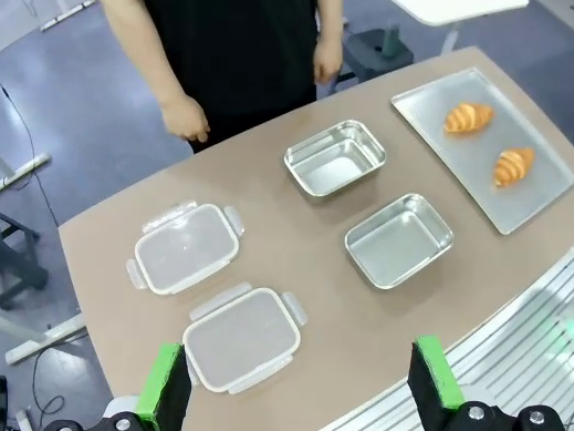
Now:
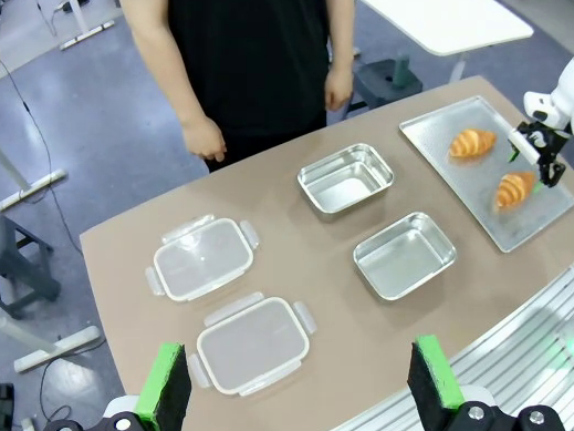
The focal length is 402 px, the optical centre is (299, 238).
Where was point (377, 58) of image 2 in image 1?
[366, 27]
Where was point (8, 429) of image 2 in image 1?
[3, 422]
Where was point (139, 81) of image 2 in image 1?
[122, 59]
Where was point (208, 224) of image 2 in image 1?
[190, 211]
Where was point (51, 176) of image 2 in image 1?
[34, 161]
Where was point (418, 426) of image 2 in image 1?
[415, 415]
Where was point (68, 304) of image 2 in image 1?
[56, 291]
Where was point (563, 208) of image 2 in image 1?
[563, 187]
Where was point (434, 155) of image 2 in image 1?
[428, 131]
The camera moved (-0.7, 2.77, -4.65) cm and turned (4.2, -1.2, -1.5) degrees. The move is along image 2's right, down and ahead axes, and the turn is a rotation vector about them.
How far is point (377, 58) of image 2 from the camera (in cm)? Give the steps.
Same point in image 1: (366, 27)
Lens distortion: too large to triangulate
Depth ≈ 242.3 cm
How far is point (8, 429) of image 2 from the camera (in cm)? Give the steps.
Same point in image 1: (3, 422)
Lens distortion: too large to triangulate
Depth ≈ 139.1 cm
